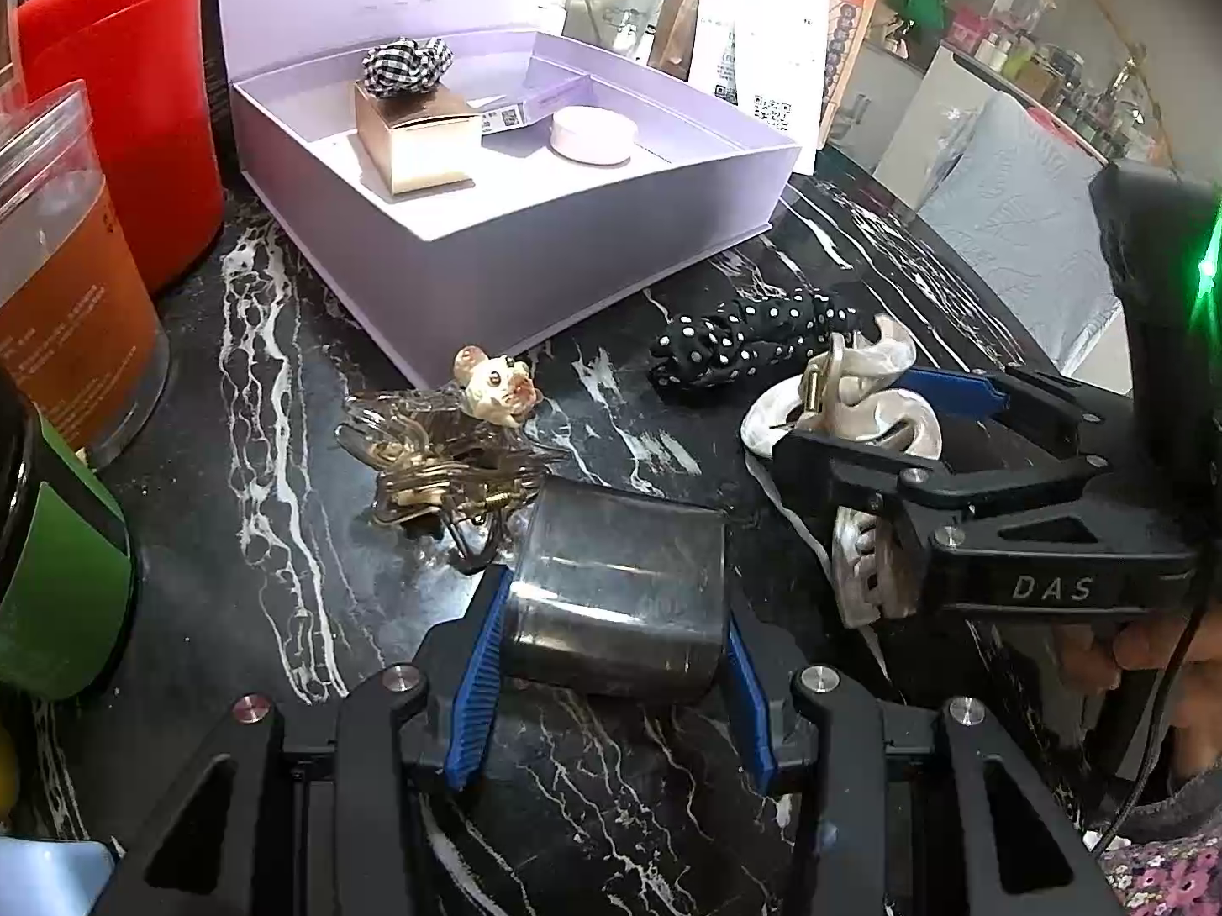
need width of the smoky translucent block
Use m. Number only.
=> 0.042
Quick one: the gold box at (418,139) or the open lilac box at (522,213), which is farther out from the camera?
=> gold box
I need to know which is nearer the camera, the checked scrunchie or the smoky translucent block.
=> smoky translucent block
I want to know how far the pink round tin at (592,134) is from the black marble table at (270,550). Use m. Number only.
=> 0.251
